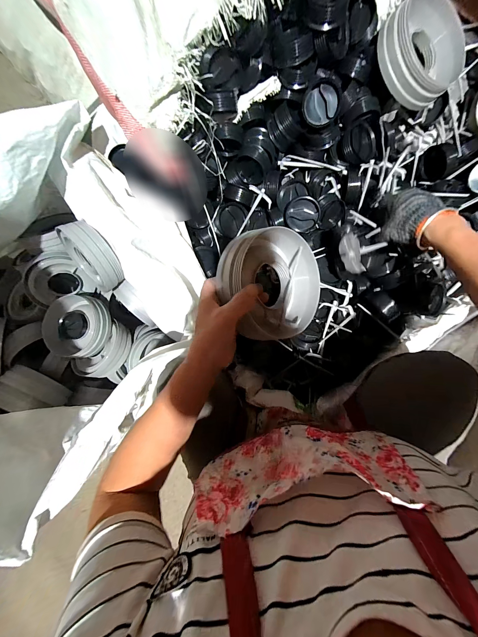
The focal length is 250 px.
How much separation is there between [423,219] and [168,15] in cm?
48.5

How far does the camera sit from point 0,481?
1.190 feet

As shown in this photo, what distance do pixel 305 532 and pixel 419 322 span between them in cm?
49.5

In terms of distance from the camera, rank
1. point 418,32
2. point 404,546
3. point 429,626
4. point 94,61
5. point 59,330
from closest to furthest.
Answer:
point 429,626
point 404,546
point 94,61
point 418,32
point 59,330

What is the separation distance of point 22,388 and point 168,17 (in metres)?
0.780

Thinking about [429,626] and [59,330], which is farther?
[59,330]

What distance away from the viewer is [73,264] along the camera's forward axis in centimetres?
64.6

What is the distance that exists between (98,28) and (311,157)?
412 millimetres

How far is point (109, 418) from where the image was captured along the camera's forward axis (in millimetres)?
416

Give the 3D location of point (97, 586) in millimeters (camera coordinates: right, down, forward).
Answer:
(-113, 213, 195)

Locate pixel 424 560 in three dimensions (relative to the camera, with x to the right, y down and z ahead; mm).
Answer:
(118, 155, 157)

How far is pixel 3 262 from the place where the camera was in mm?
757

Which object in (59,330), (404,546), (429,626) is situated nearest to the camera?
(429,626)

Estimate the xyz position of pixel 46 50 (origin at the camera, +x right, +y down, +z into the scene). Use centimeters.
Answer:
(-46.7, -65.0, 59.6)

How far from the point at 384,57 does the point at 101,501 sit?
803mm

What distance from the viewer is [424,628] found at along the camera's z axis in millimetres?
126

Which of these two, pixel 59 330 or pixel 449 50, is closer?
pixel 449 50

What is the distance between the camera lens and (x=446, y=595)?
0.459 ft

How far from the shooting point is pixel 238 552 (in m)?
0.182

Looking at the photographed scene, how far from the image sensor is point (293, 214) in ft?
1.625

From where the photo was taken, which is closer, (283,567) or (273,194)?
(283,567)

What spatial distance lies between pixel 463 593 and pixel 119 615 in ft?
0.726

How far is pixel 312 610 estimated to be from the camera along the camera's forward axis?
0.493ft
